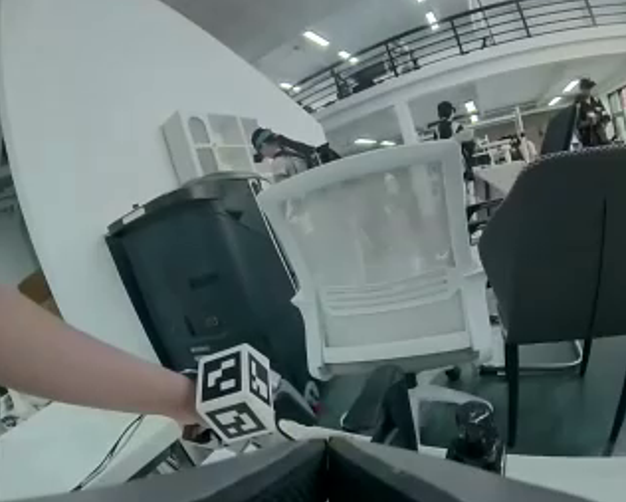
(1) which of the spot at (300, 78) and the spot at (482, 187) does the camera see from farther away
A) the spot at (482, 187) B) the spot at (300, 78)
Solution: B
(2) Is the spot at (107, 125) in excess of 0.86 meters from the lens?
A) Yes B) No
Solution: A
(3) Work out which of the spot at (589, 247) and the spot at (371, 139) is closer to the camera.
A) the spot at (589, 247) B) the spot at (371, 139)
Solution: A
(4) Which one is closer up, the spot at (240, 28) or the spot at (452, 411)?
A) the spot at (452, 411) B) the spot at (240, 28)
Solution: A
(5) If you measured straight from the spot at (300, 78) to the spot at (482, 187) with a ruler, what would you get?
A) 4.28 meters B) 1.78 meters C) 1.15 meters D) 2.76 meters
Solution: A
